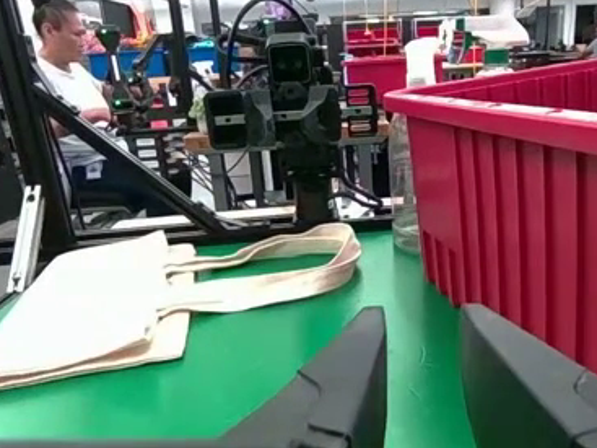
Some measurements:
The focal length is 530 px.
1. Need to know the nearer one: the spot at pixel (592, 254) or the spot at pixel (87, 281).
spot at pixel (592, 254)
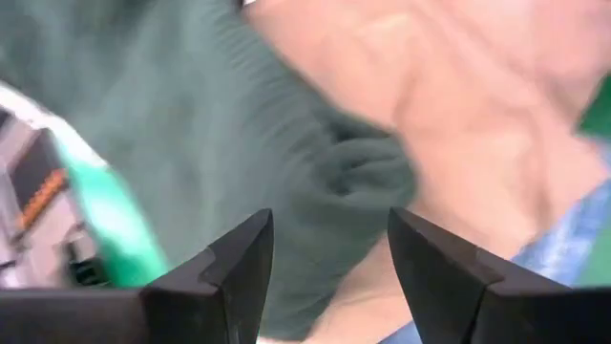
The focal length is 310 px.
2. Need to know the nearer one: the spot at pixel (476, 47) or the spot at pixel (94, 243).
spot at pixel (476, 47)
